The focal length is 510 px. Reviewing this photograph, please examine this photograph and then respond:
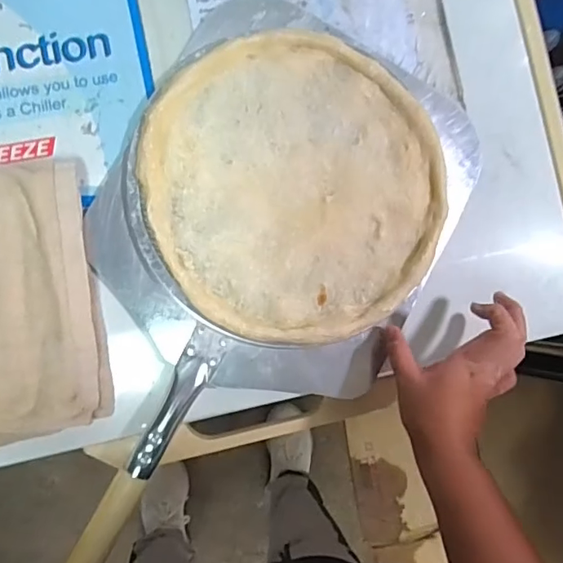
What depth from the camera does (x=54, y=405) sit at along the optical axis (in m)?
0.421

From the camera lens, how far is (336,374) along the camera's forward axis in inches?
18.95

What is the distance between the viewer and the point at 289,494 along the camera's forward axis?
3.386ft

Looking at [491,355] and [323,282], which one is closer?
[491,355]

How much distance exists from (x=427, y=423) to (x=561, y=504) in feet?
3.054

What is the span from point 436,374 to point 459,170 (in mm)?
208

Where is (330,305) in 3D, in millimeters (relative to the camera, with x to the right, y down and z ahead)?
(46, 22, 471)

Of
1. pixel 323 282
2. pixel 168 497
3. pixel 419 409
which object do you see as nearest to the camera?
pixel 419 409

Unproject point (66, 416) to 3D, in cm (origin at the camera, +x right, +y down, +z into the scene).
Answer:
(-18.2, 11.4, 43.0)

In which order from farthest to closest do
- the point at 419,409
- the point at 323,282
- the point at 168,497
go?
1. the point at 168,497
2. the point at 323,282
3. the point at 419,409

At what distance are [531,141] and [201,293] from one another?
14.25 inches

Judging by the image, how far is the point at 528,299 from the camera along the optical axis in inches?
20.48

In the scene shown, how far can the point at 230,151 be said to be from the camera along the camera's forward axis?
0.465m

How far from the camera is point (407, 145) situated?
48.3 centimetres

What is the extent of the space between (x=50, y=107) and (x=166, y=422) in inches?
11.87

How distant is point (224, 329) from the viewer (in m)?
0.451

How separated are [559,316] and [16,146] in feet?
1.791

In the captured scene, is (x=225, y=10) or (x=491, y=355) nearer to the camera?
(x=491, y=355)

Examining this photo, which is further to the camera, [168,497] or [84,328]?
[168,497]

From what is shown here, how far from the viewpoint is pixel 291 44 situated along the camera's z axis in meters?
0.480

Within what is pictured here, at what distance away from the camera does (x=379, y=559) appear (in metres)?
1.196

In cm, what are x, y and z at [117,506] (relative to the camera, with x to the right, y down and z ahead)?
(-13.9, 19.0, 43.0)

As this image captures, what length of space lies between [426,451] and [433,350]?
0.116m
